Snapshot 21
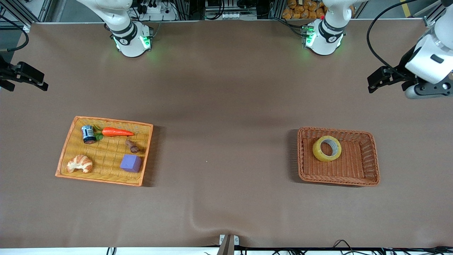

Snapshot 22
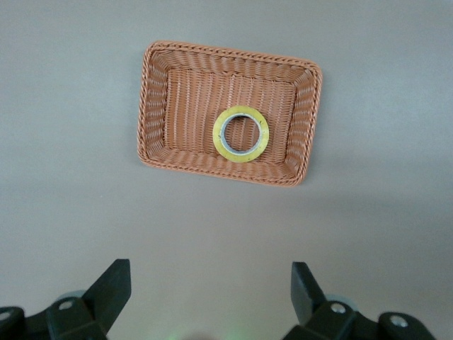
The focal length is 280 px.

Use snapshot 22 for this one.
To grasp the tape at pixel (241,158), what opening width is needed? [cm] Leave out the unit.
11.7

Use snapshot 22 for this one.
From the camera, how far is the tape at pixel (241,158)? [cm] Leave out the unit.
58.4

